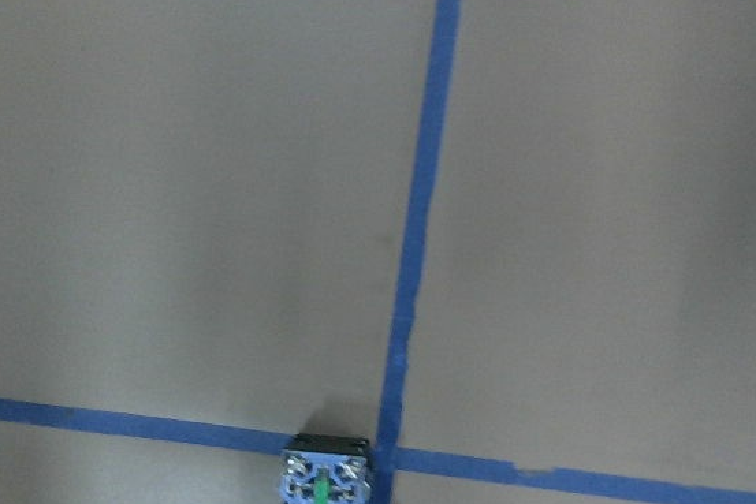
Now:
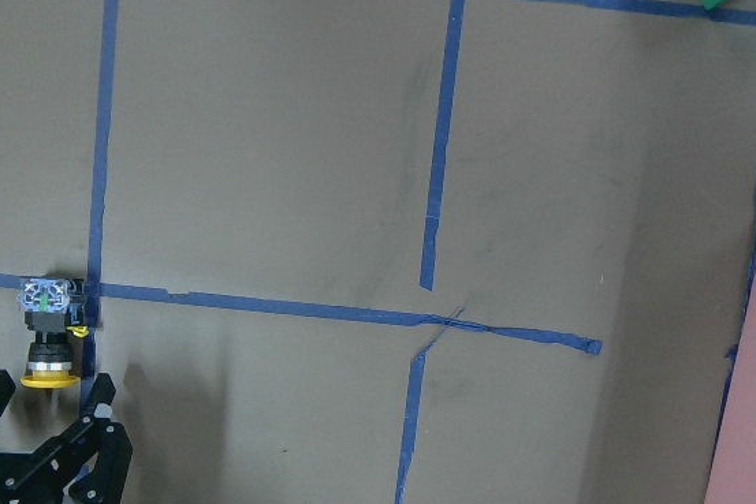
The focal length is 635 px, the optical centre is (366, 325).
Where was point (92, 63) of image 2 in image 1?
[411, 66]
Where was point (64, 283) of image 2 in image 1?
[359, 460]
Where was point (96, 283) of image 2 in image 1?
[391, 446]
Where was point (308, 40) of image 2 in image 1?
out of view
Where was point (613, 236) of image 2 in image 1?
out of view
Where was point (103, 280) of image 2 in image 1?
[403, 442]
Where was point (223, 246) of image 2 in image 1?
[625, 391]
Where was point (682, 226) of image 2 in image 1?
out of view
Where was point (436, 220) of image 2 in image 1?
out of view
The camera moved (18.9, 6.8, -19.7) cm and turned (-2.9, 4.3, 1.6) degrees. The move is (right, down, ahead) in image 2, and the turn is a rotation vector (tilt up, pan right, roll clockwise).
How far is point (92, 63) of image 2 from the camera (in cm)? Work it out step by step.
Match in image 1: (411, 66)
Lens distortion: small
Corrected for the turn = (411, 66) rotated by (2.9, -4.3, -1.6) degrees = (356, 28)
Disparity in x = 356 − 92 = 264 px
Pixels from centre = 356 − 366 = -10 px
Depth = (focal length × move right − pixels from centre × move ahead) / disparity = (635 × 18.9 − (-10) × (-19.7)) / 264 = (12001.5 − 197) / 264 = 11804.5 / 264 = 44.7 cm
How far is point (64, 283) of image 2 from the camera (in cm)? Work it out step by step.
Match in image 1: (359, 460)
Lens distortion: small
Corrected for the turn = (359, 460) rotated by (2.9, -4.3, -1.6) degrees = (315, 428)
Disparity in x = 315 − 64 = 251 px
Pixels from centre = 315 − 366 = -51 px
Depth = (focal length × move right − pixels from centre × move ahead) / disparity = (635 × 18.9 − (-51) × (-19.7)) / 251 = (12001.5 − 1004.7) / 251 = 10996.8 / 251 = 43.8 cm
